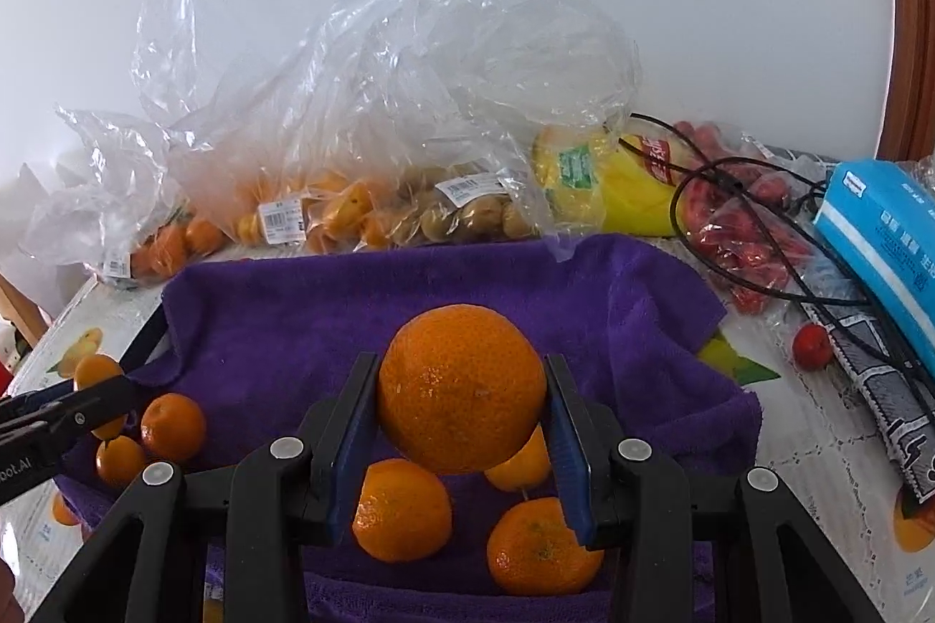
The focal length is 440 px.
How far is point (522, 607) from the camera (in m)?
0.108
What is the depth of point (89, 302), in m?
0.355
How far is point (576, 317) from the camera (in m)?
0.252
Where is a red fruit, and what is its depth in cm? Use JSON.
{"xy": [812, 352], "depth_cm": 18.5}
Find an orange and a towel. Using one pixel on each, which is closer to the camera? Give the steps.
Orange: at (462, 387), depth ~ 9.3 cm
Towel: at (267, 335), depth ~ 28.0 cm
Compare the depths: 9.3 < 28.0
Answer: orange
